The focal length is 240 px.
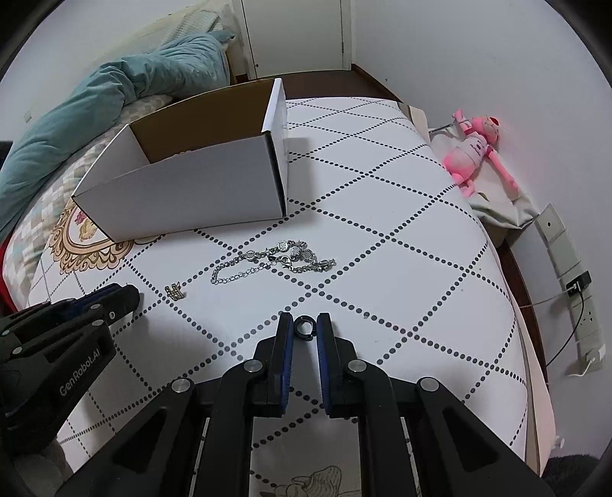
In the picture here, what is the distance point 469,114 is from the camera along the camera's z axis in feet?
1.805

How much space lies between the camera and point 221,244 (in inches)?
6.44

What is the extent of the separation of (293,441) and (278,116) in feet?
0.649

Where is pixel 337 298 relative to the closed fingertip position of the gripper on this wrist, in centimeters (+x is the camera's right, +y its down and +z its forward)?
(1.9, -1.4, 0.7)

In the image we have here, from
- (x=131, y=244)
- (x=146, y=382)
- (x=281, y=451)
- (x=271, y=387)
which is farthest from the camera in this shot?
(x=131, y=244)

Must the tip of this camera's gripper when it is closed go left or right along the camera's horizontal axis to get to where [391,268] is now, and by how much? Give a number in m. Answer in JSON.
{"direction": "right", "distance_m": 0.055}

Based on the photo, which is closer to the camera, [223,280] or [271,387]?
[271,387]

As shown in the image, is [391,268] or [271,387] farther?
[391,268]

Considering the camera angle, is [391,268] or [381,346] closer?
[381,346]

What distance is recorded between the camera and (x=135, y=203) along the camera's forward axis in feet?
0.458

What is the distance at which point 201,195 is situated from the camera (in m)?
0.143

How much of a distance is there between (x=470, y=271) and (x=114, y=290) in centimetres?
25.1

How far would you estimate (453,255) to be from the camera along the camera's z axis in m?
0.143

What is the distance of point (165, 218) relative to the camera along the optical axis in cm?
15.8

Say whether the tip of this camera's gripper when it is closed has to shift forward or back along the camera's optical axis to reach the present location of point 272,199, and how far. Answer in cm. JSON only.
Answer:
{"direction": "forward", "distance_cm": 2.4}

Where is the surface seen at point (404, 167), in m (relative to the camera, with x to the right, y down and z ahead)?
(0.093, -0.084, 0.191)

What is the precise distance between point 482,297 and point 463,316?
0.023 metres

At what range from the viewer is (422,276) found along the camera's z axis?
0.453 feet

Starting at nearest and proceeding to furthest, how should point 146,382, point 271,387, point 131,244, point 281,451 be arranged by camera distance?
1. point 271,387
2. point 281,451
3. point 146,382
4. point 131,244

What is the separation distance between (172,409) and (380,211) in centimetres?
17.0

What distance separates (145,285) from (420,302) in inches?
7.64

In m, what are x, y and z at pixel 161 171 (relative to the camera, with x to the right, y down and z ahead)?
(-0.088, -0.055, 0.120)

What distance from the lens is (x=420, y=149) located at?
0.675ft

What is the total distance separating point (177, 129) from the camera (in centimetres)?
20.0

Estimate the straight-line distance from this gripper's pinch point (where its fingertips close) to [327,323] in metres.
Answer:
0.027

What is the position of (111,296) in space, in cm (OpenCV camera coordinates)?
(-12.4, 2.3, 11.3)

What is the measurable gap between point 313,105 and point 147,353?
33.2 centimetres
